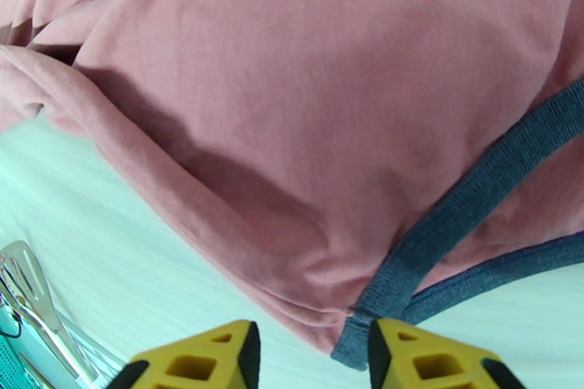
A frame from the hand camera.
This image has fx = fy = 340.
Suppose you stand behind the camera facing the same way. Which shoulder, left or right, is the navy-edged strap at pixel (548, 128) farther from?
Answer:
Left.
Would shifting the gripper to the right, as the camera sees it, shrink its sideways misalignment with the navy-edged strap at pixel (548, 128)?
Answer:
Yes.
